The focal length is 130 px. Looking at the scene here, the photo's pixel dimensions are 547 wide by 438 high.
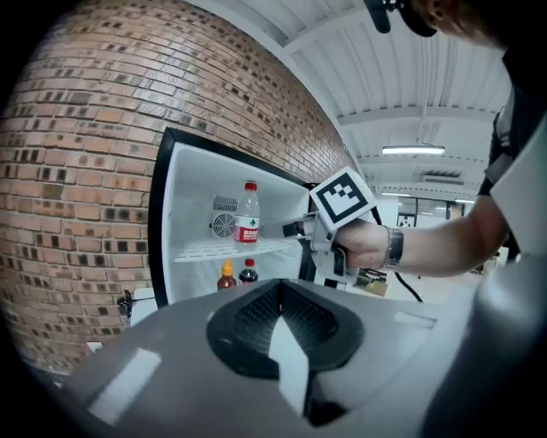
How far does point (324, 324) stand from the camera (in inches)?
2.39

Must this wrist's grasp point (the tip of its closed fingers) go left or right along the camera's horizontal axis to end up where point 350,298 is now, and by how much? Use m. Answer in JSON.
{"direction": "right", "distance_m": 0.041}

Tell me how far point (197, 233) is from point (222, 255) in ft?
0.561

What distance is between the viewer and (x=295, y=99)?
0.882 m

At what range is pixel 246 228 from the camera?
0.311 meters

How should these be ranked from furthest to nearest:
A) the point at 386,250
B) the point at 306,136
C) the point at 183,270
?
the point at 306,136 > the point at 183,270 > the point at 386,250

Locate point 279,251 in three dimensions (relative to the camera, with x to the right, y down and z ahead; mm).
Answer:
(13, 129, 483)

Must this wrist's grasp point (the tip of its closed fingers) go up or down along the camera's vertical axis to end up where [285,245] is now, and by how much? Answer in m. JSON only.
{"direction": "down", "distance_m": 0.041}

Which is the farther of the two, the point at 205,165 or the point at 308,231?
the point at 205,165

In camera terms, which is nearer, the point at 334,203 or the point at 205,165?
the point at 334,203

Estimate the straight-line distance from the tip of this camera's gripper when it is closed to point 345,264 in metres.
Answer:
0.123

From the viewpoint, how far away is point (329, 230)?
16.5 cm

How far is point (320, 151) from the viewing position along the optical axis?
4.152 feet

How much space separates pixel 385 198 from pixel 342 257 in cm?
594.9

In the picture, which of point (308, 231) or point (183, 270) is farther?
point (183, 270)

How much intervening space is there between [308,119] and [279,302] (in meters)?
1.424

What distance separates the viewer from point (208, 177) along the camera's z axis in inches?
12.06

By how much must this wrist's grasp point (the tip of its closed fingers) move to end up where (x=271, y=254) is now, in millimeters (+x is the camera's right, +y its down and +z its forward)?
(-25, 94, 399)

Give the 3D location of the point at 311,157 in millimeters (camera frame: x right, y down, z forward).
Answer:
(340, -573, 1134)

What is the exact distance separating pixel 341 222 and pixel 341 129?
7.764 feet

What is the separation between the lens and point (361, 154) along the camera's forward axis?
2.774 metres

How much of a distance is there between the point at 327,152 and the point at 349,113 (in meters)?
1.142

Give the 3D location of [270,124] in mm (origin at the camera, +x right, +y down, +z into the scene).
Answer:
(-34, -620, 742)

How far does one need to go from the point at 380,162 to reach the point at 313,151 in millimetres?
2815

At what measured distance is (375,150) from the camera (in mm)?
2408

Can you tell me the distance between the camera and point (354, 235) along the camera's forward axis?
158 mm

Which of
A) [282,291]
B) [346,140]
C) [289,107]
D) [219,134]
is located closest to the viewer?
[282,291]
